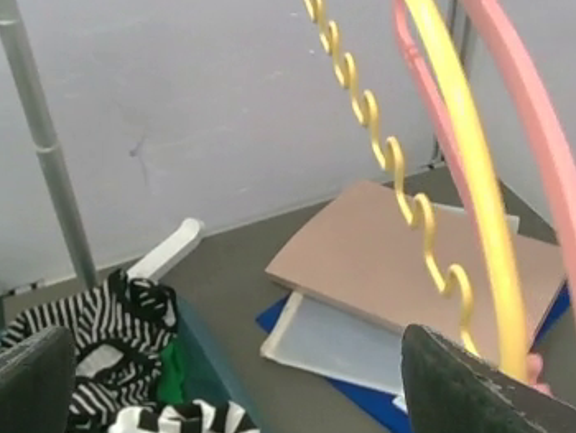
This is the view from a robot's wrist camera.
**Tell me the distance from the camera to the spot at pixel (25, 139).
A) 121cm
B) 78cm**
B)

**Tell me the distance from the camera to the spot at pixel (193, 78).
A) 50cm
B) 82cm**
B)

**Tell me the distance from the camera to the spot at pixel (236, 335).
A) 173cm
B) 262cm
C) 114cm
D) 75cm**
D)

**Tell me the distance from the camera to the spot at pixel (320, 112).
A) 174cm
B) 92cm**
B)

